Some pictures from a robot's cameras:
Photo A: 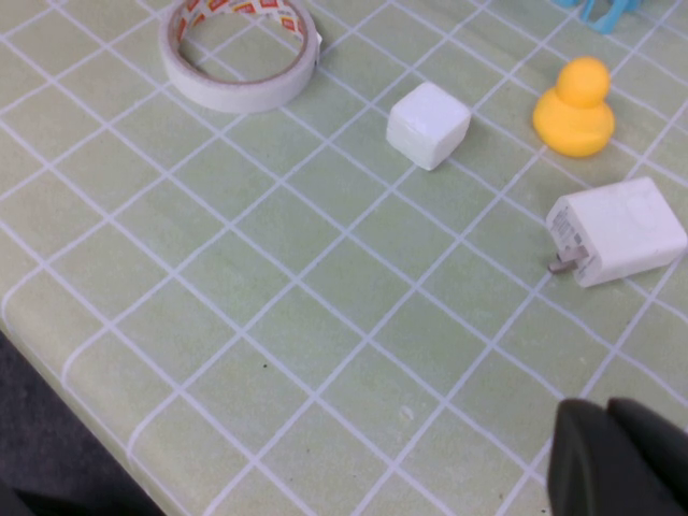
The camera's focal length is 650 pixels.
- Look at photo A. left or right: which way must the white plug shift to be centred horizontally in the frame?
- left
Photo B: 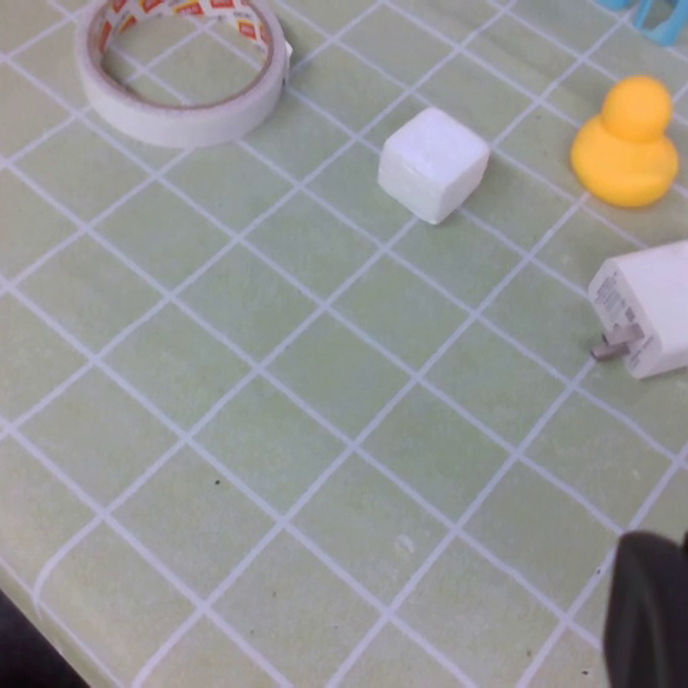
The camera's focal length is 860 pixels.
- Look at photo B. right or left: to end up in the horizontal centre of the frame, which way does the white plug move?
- left
